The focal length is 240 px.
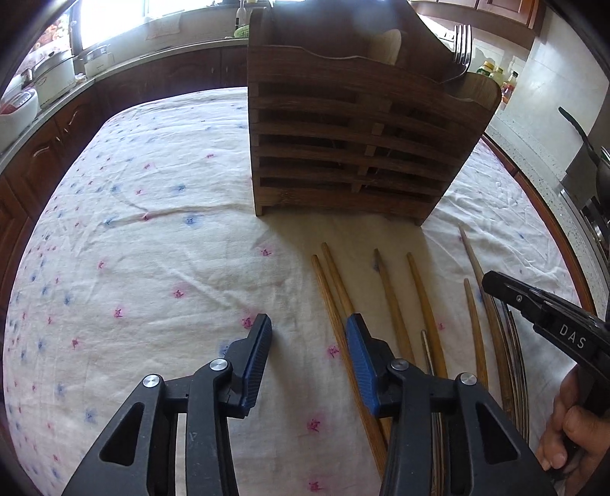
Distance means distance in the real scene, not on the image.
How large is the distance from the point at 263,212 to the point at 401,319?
12.0cm

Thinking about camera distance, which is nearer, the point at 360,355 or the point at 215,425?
the point at 215,425

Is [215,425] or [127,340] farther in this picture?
[127,340]

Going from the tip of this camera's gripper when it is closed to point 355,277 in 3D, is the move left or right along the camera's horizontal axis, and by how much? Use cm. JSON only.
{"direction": "right", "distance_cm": 3.0}

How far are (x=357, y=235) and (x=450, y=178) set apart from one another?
83mm

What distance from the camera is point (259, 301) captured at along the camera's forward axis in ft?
0.428

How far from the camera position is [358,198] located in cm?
16.1

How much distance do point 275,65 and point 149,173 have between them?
170 millimetres

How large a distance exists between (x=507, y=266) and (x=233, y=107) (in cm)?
38.9

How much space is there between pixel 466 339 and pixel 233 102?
386 millimetres

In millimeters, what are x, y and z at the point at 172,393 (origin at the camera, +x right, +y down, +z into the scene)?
(-47, 46, 61)

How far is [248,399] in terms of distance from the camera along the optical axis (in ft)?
0.214

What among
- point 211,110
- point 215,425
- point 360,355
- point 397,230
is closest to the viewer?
point 215,425

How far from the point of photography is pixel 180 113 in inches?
9.82

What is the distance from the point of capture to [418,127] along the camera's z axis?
0.360 feet

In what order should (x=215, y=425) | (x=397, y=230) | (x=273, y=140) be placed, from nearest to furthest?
(x=215, y=425)
(x=273, y=140)
(x=397, y=230)

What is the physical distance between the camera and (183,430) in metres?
0.085

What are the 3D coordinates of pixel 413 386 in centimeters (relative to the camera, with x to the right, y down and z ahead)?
(3.4, 4.1, 6.4)

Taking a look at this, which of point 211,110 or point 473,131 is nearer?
point 473,131

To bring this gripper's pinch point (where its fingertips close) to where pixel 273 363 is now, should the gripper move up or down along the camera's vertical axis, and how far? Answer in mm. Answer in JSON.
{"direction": "down", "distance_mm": 18}

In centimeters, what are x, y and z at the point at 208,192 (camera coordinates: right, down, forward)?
(-8.1, -5.5, 17.1)

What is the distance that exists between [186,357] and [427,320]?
0.148 meters

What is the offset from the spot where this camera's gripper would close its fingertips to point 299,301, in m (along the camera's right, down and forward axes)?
(-0.005, -0.012, 0.004)

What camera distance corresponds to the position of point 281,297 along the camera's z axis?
0.440ft

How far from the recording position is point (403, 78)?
83 mm

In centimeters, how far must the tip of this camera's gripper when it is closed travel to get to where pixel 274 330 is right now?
2.0

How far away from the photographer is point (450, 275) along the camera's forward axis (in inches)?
6.35
